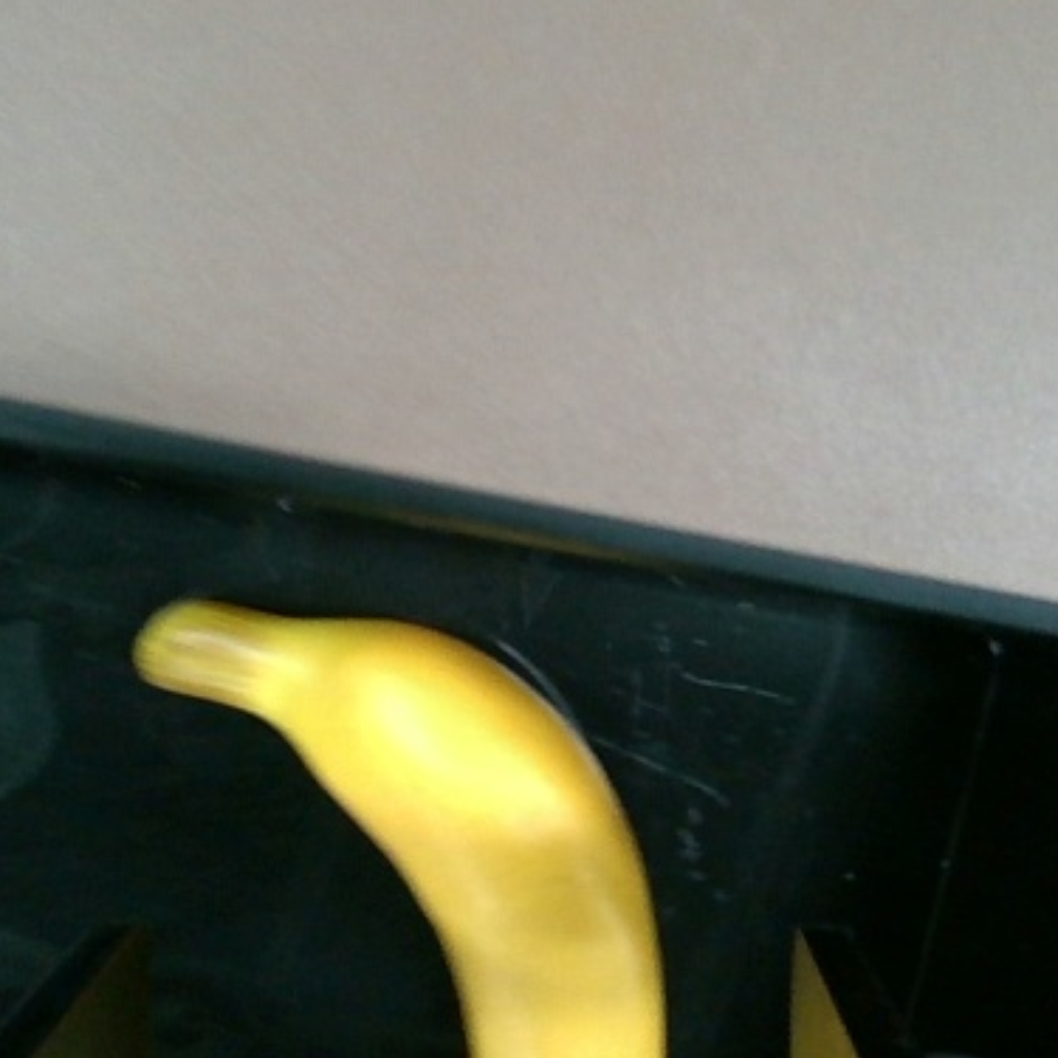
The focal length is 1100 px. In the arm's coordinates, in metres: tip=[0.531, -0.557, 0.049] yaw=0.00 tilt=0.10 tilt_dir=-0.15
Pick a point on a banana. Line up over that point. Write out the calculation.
Banana: pixel (531, 932)
Where the gripper would land: (467, 939)
Gap right in the image ≈ 0.011 m
Gap up in the image ≈ 0.002 m
Image right, in the arm's axes = (cos(yaw), sin(yaw)) = (cos(0.00), sin(0.00)) = (1.000, 0.000)
Image up, in the arm's axes = (-sin(yaw), cos(yaw)) = (0.000, 1.000)
Move = gap right × image right + gap up × image up = 0.011 × (1.000, 0.000) + 0.002 × (0.000, 1.000) = (0.011, 0.002) m
New position = tip + move = (0.531, -0.557) + (0.011, 0.002) = (0.542, -0.555) m
Distance to move = √(0.011² + 0.002²) = 0.011 m
Lined up already (within 0.02 m)? 0.011 < 0.02, so yes
